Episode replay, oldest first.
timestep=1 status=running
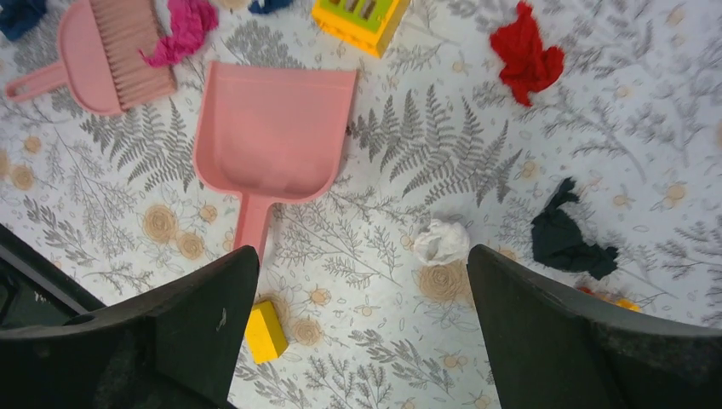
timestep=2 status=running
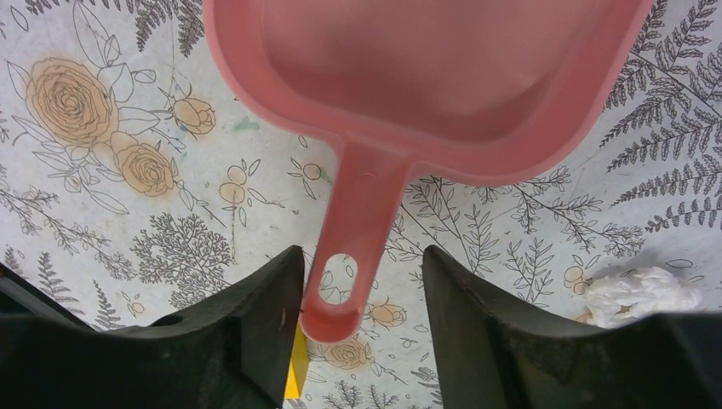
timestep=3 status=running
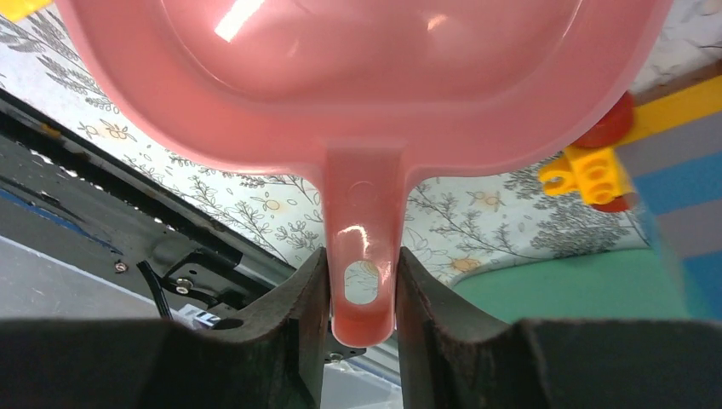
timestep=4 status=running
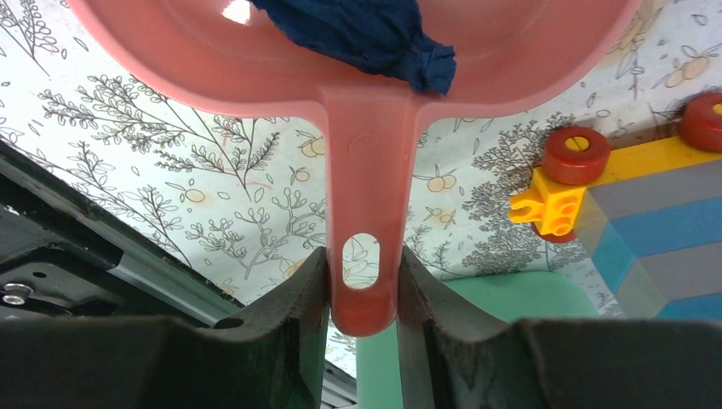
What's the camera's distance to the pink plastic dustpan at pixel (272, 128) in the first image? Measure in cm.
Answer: Its depth is about 35.2 centimeters.
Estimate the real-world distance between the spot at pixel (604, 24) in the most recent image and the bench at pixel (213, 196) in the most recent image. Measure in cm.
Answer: 17.0 centimeters
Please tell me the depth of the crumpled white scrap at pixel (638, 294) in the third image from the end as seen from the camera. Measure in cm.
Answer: The camera is 17.1 centimeters from the crumpled white scrap at pixel (638, 294) in the third image from the end.
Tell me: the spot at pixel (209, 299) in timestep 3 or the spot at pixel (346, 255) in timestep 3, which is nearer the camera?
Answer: Closer: the spot at pixel (346, 255) in timestep 3
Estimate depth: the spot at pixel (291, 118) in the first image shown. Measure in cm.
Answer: Approximately 34.8 centimeters.
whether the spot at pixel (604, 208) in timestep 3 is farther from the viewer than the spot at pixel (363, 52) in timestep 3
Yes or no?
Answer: yes
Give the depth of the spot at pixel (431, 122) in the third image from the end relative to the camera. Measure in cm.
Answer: Roughly 15.6 centimeters.
